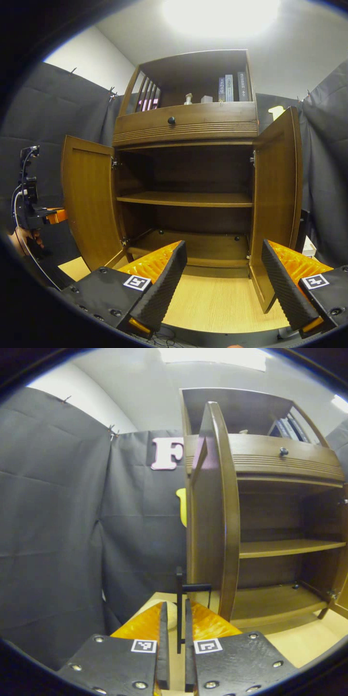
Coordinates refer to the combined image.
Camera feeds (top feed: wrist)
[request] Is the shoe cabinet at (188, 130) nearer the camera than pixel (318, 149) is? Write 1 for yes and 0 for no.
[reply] 1
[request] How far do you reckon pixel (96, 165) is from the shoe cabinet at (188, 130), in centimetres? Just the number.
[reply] 37.6
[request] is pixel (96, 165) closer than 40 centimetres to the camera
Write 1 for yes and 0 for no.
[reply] 0
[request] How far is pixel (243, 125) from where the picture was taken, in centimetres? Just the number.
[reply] 42.5
